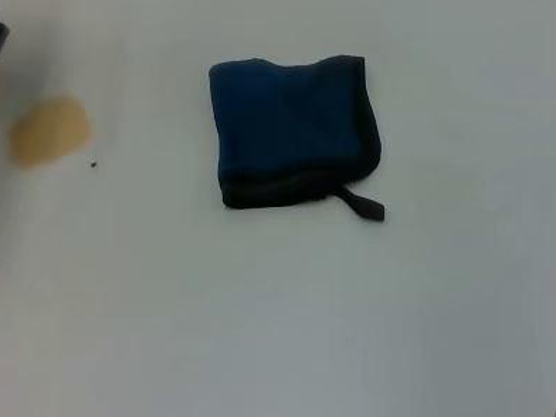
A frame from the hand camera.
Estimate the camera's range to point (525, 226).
53.1 centimeters.
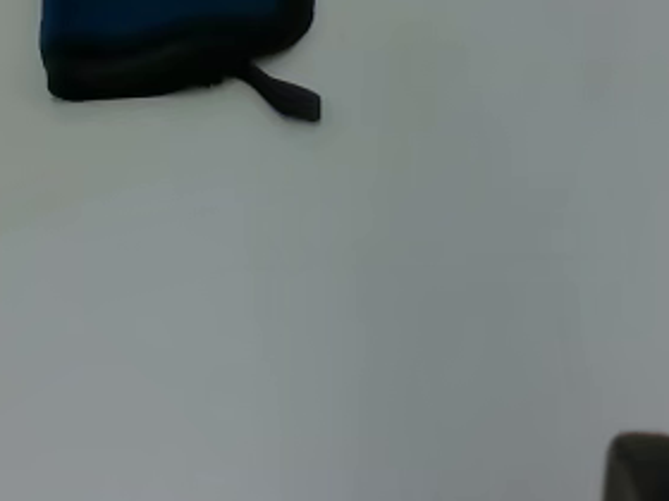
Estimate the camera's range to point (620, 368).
49.7 centimeters.
